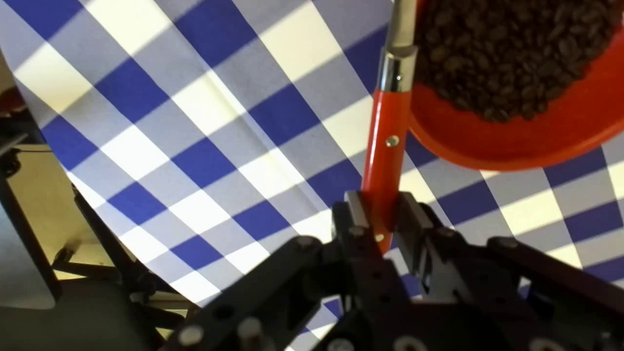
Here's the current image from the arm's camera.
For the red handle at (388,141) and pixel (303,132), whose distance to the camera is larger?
pixel (303,132)
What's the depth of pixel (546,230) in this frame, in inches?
14
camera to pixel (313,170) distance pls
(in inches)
13
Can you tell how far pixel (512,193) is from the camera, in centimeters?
32
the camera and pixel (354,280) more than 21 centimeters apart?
No
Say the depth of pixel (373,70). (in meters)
0.27
